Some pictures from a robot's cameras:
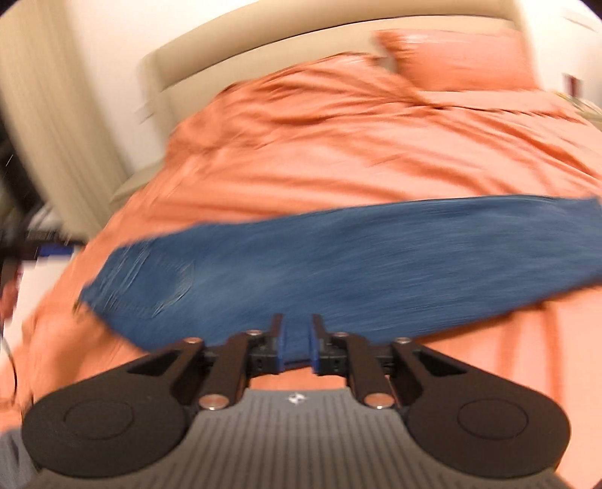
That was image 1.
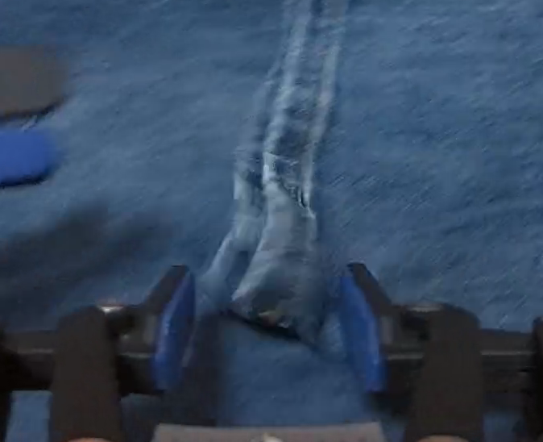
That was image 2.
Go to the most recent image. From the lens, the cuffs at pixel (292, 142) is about 21.6 centimeters away.
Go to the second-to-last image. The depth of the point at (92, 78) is 117.1 centimeters.
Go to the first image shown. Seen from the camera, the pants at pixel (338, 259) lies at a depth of 37.2 centimeters.
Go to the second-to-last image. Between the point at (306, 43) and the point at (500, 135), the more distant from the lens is the point at (306, 43).
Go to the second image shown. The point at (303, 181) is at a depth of 20.5 centimeters.
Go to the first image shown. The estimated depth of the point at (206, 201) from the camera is 59.5 centimeters.
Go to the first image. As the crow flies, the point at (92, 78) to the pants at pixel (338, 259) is 195.6 centimeters.
